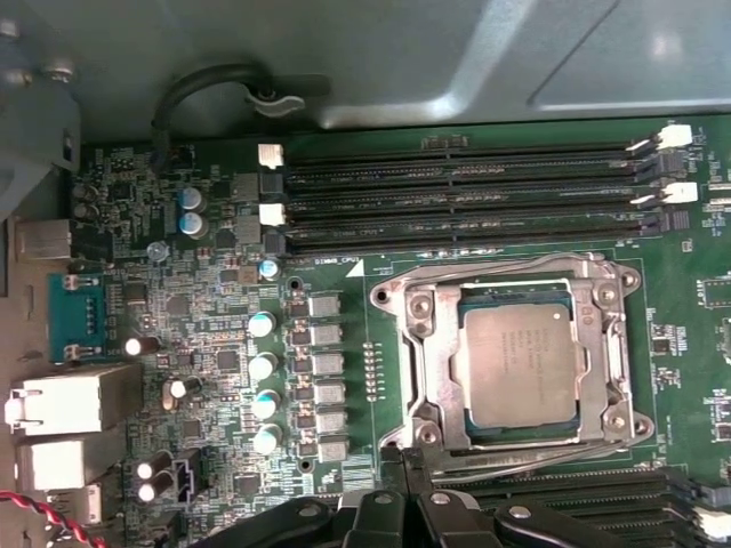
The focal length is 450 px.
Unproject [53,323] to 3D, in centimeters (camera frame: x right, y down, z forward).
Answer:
(-10.6, 1.5, 15.3)

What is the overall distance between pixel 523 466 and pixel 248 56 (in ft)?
0.544

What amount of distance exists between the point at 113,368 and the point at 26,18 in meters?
0.101

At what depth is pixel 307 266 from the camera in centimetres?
16.8

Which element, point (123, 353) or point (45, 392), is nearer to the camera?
point (45, 392)

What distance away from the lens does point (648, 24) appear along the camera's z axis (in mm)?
117

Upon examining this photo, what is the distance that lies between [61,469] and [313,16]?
149mm

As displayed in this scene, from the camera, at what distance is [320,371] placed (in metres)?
0.160

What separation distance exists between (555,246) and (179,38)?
14.0 cm

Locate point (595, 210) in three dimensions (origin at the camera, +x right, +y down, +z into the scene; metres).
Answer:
(0.087, -0.026, 0.170)

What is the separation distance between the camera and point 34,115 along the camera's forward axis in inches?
4.46

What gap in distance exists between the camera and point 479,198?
0.169 m

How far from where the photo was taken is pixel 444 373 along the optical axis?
16.1 centimetres

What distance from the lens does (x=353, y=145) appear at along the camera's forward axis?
17.1 centimetres

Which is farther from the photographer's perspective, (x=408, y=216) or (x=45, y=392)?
(x=408, y=216)

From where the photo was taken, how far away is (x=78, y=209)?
162 millimetres
